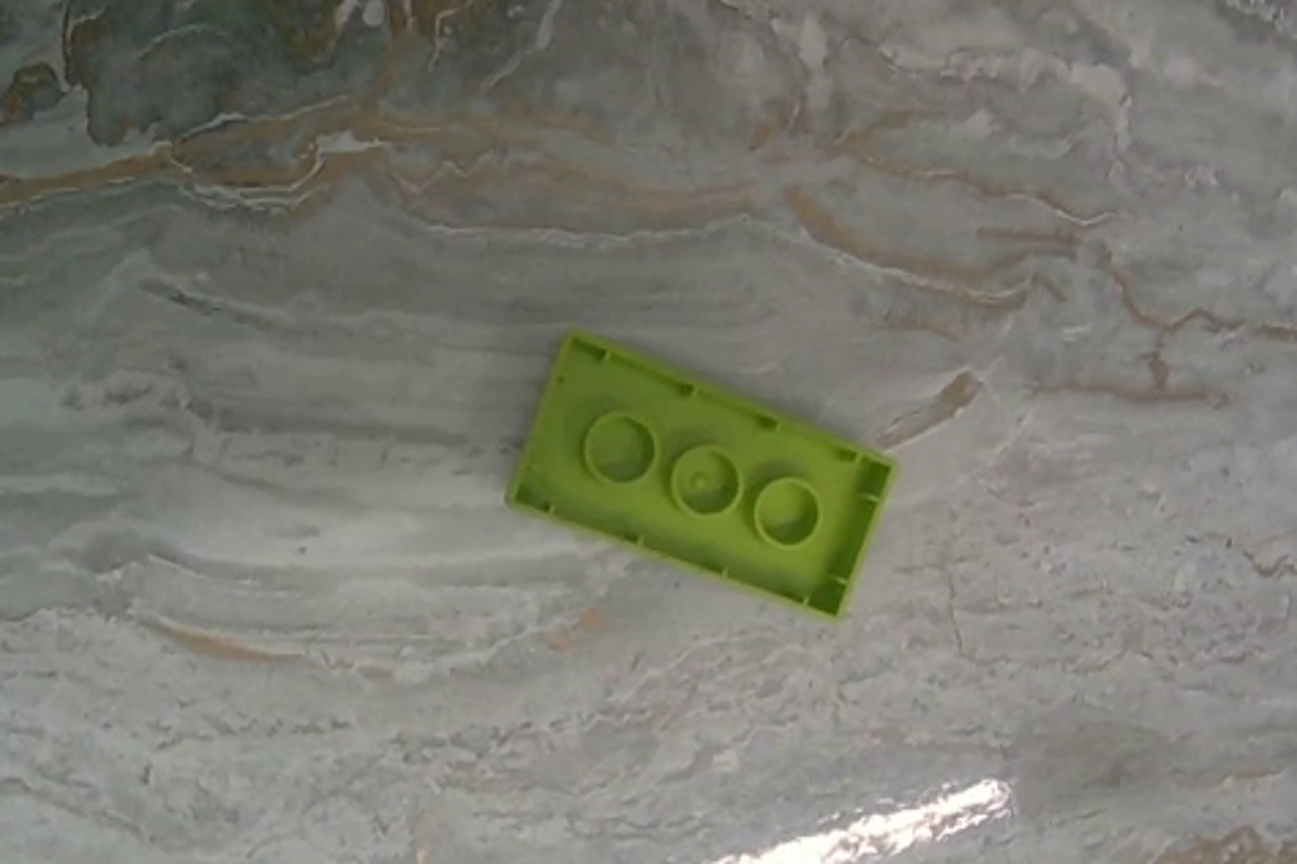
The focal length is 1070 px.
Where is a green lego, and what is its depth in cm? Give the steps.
Position in the image: (647, 456)
Opposite edges: (538, 415), (868, 535)
Apparent size = √((868 − 538)² + (535 − 415)²) = 351 px
Real size ≈ 6.3 cm
Distance = focal length × real size / apparent size = 1070 × 6.3 / 351 = 19.2 cm
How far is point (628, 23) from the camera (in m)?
0.186
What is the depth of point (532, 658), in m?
0.195
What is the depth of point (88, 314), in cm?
17.0
